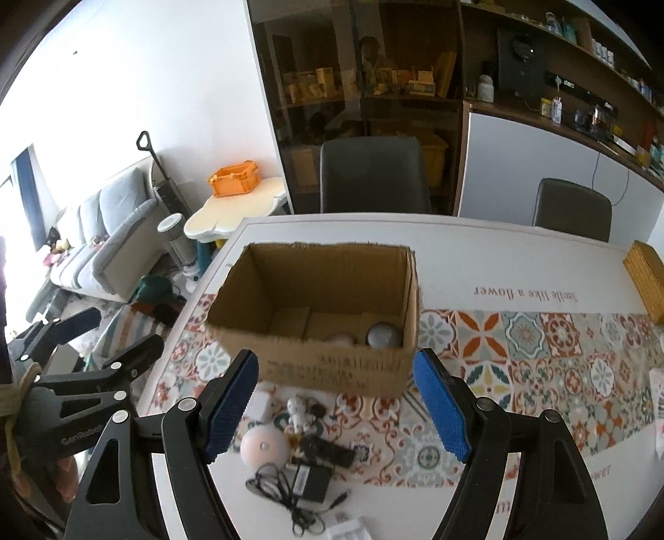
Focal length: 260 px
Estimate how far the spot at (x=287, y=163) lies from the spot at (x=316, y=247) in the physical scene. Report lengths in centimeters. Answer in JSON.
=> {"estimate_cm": 101.6}
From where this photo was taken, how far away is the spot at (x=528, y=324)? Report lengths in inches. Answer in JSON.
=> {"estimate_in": 14.4}
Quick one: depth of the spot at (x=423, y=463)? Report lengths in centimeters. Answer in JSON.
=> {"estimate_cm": 25.8}
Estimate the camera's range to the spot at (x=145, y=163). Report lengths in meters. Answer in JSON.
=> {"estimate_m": 1.432}
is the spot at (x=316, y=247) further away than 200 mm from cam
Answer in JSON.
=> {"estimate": true}
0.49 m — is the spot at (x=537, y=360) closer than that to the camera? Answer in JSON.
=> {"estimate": true}
